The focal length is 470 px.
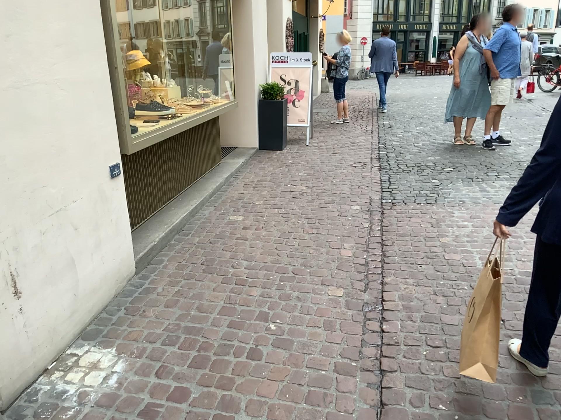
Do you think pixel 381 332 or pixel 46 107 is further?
pixel 381 332

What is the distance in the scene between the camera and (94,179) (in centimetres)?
254

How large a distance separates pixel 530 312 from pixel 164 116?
3.05 m

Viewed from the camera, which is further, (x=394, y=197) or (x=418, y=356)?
(x=394, y=197)

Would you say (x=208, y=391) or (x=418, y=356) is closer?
(x=208, y=391)

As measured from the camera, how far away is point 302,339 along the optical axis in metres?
2.41

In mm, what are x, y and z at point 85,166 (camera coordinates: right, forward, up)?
(-1000, 2449, 231)

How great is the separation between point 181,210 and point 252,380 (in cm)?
216

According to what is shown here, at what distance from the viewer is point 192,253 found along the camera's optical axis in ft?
11.0

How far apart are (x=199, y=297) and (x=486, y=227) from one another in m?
2.34

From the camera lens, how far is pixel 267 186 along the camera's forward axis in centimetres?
487

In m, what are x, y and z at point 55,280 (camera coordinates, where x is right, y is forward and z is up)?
(-1.05, 2.22, -0.33)

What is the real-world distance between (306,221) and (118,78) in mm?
1905

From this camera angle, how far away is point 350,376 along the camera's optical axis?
84.4 inches

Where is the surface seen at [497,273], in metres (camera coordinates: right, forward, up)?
(0.83, 1.75, -0.24)

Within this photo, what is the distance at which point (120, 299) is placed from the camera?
2777mm

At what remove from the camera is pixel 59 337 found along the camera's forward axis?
2.27 m

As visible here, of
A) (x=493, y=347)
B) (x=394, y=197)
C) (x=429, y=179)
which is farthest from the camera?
(x=429, y=179)

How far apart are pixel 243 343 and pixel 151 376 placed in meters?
0.48

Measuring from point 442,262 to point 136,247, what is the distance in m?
2.12

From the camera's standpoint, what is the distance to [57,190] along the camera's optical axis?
2.21m

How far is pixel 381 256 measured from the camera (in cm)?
333

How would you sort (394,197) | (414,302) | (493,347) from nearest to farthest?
(493,347) < (414,302) < (394,197)
